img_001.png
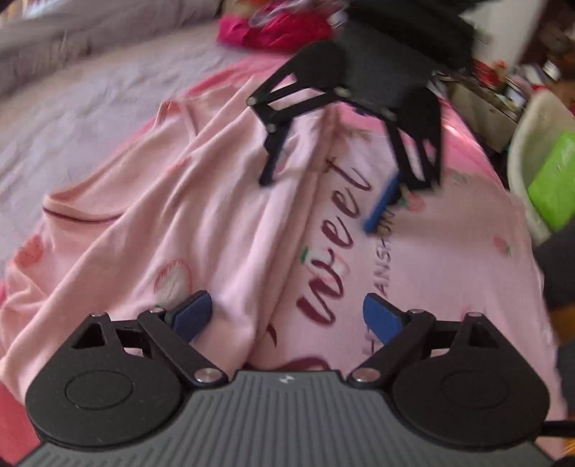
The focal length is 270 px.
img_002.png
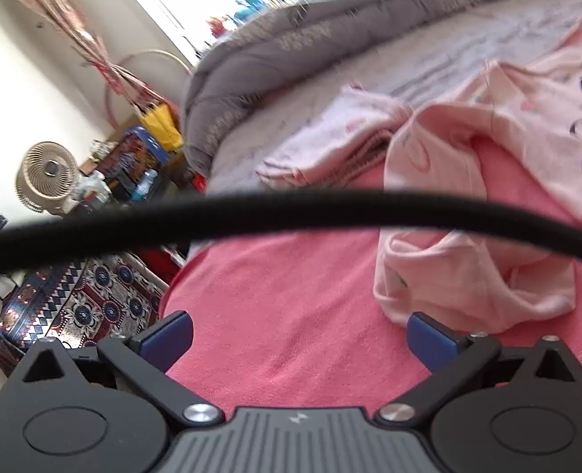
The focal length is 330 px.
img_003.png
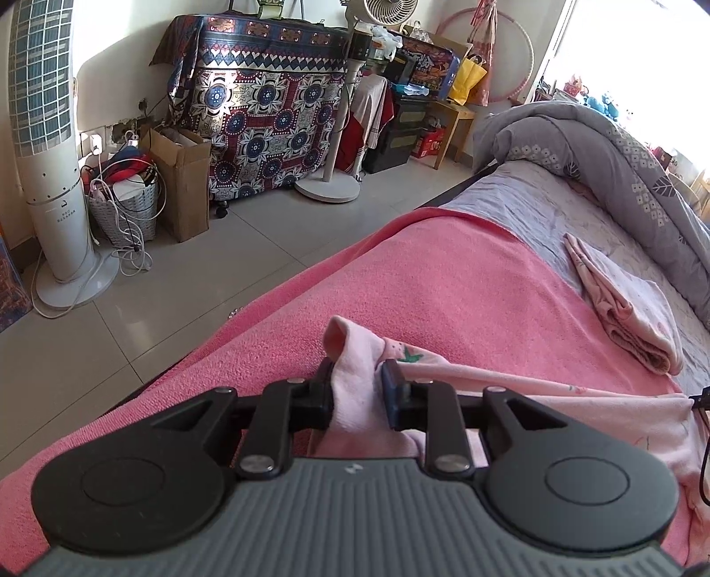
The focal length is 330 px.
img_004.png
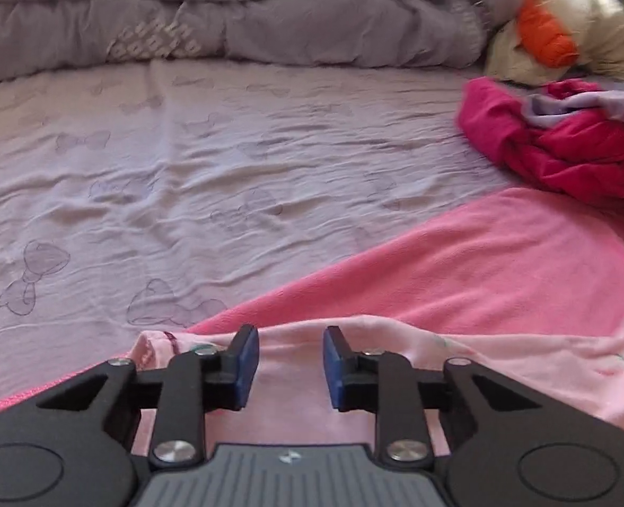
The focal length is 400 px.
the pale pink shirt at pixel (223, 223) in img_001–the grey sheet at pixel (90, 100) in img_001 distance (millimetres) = 345
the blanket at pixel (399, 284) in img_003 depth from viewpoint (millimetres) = 218
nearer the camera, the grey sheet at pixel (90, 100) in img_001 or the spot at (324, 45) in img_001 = spot at (324, 45) in img_001
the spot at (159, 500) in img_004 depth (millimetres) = 50
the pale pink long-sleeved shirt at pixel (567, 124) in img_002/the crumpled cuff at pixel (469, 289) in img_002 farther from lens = pale pink long-sleeved shirt
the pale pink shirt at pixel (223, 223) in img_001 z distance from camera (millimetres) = 187
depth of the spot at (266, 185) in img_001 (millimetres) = 219
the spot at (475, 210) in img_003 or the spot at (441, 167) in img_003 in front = spot at (475, 210) in img_003
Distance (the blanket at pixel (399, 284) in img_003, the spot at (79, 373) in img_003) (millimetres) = 819
